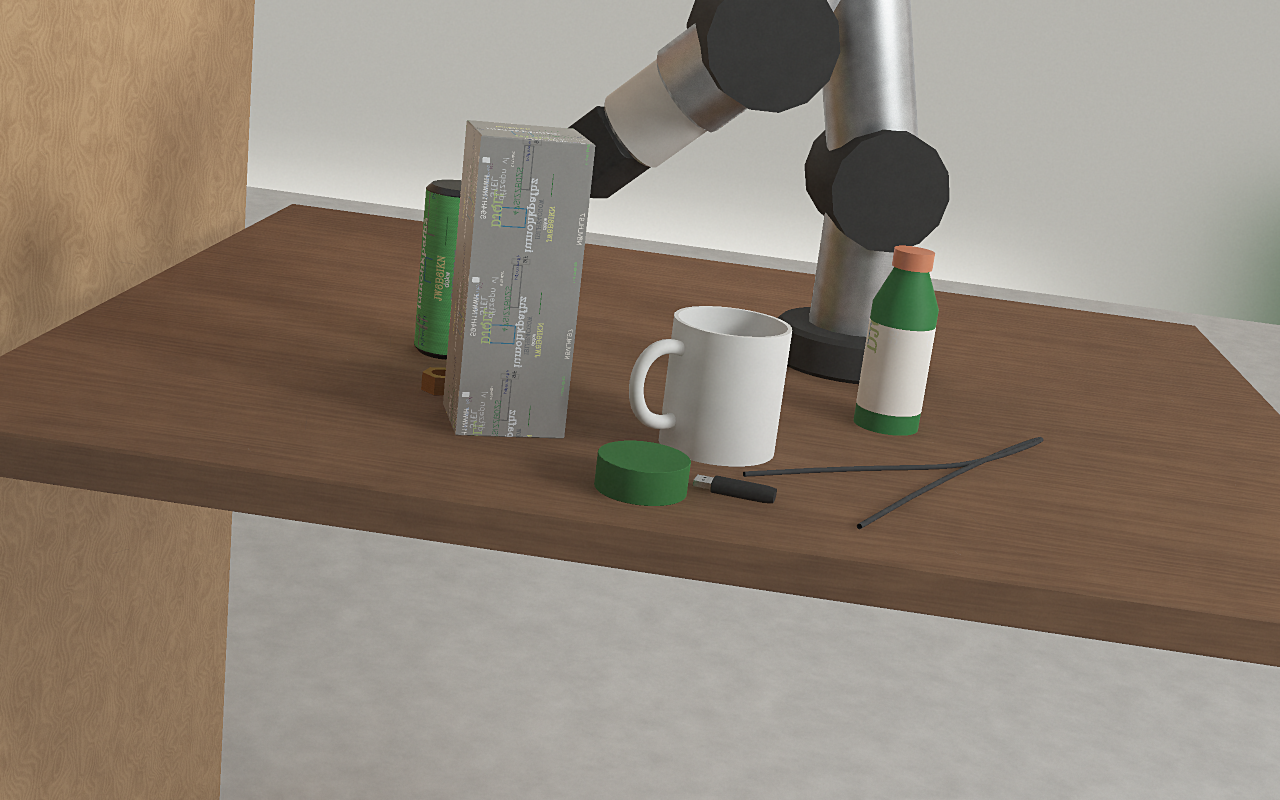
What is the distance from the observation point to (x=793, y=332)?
1.342 meters

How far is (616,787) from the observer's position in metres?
2.167

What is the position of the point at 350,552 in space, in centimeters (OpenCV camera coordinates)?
(-50.6, 26.7, 281.4)

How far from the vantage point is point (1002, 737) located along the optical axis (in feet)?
7.982

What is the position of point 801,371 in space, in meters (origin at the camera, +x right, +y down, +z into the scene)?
(0.135, -0.024, 1.342)

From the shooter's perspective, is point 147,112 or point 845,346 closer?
point 845,346

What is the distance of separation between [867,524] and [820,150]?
17.44 inches

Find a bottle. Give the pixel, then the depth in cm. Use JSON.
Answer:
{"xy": [898, 346], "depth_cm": 118.3}

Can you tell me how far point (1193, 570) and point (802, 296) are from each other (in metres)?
0.678

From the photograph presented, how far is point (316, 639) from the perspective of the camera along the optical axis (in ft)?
8.141

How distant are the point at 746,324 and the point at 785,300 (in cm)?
46.2

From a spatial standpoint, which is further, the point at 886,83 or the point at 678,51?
the point at 886,83

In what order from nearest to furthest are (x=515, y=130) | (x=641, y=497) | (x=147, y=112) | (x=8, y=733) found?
(x=641, y=497) < (x=515, y=130) < (x=8, y=733) < (x=147, y=112)

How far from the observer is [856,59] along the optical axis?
50.15 inches

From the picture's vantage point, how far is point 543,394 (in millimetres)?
1093

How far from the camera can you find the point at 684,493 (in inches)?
40.06

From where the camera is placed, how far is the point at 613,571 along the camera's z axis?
2.868 m

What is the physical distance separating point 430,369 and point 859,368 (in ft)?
1.187
